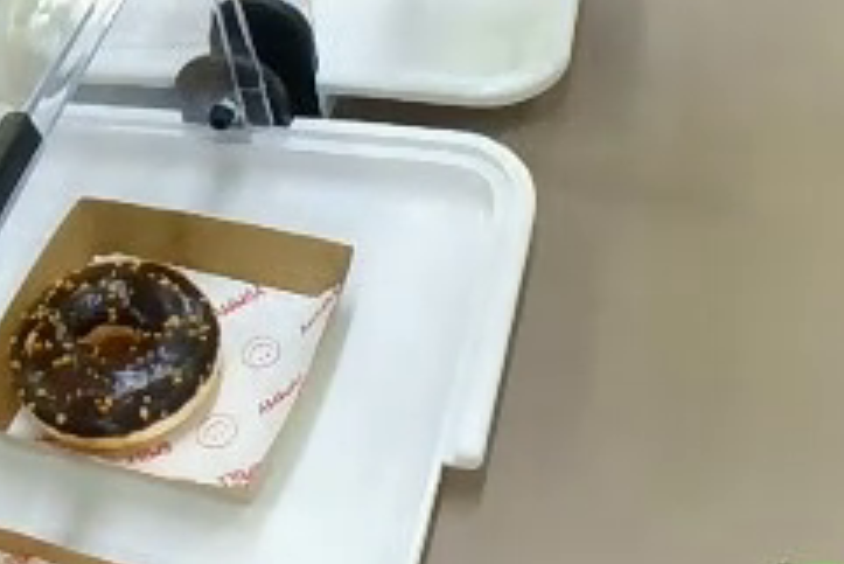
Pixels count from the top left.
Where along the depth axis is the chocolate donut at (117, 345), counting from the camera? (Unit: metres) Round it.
It's roughly 0.54 metres from the lens.
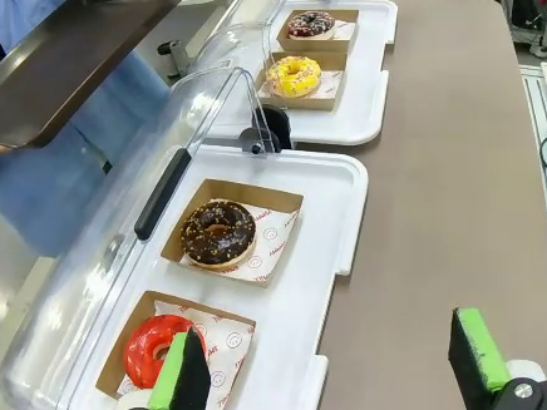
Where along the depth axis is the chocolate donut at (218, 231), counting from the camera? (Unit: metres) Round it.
It's roughly 0.54 metres from the lens.
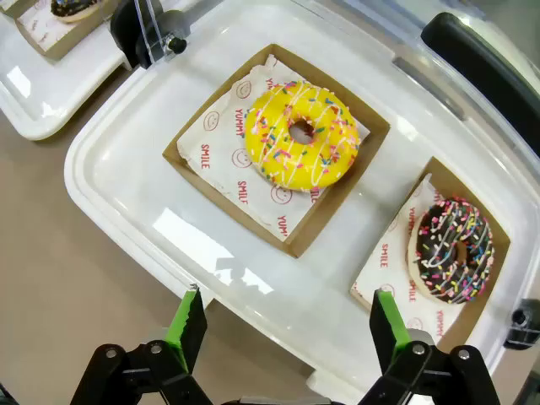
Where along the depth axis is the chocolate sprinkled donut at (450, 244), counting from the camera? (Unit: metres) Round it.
It's roughly 0.22 metres from the lens.
